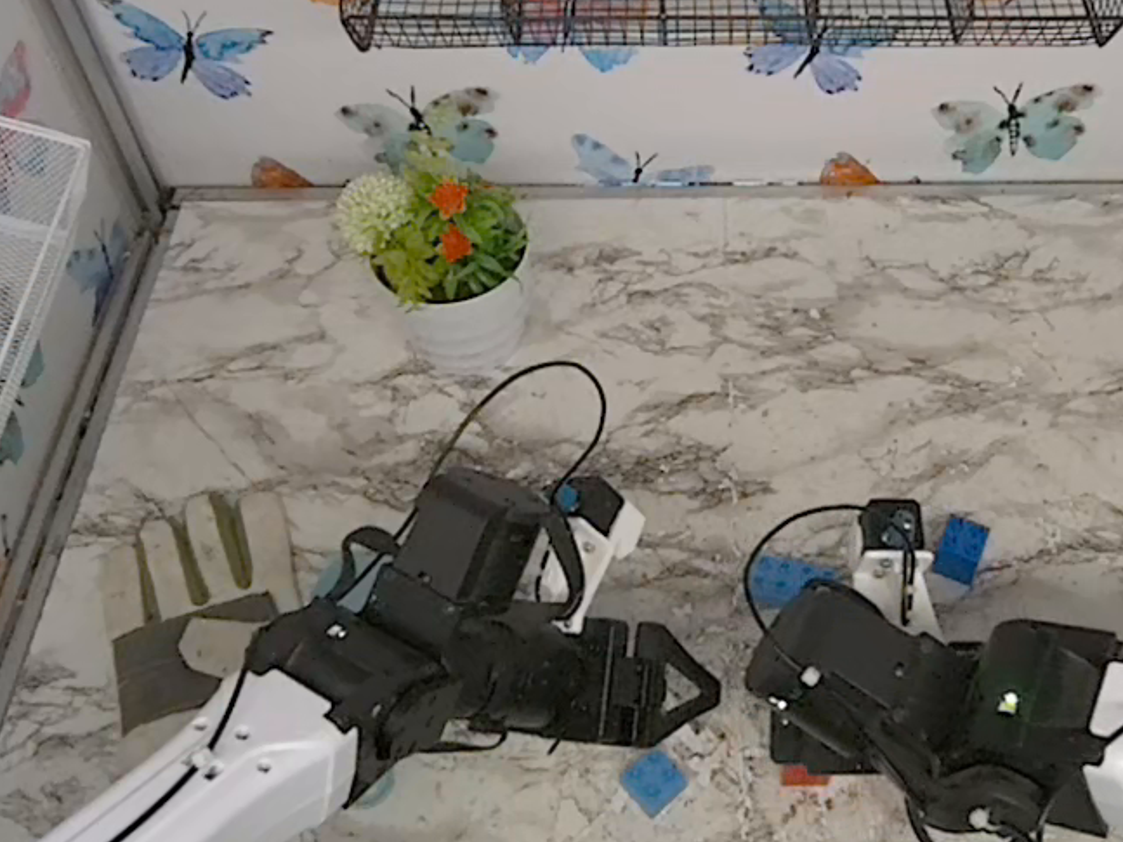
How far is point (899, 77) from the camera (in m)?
1.18
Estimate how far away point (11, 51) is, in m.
1.06
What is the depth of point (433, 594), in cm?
63.9
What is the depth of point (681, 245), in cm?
119.2
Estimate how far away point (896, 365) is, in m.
1.11
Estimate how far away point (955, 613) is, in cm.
95.6
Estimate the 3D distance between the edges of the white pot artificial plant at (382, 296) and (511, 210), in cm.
11.5
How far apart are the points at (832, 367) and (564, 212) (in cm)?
30.6
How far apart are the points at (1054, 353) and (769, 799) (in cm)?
45.3
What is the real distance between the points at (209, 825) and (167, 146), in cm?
86.4
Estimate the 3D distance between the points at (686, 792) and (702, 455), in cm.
26.9
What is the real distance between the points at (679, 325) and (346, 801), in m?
0.61
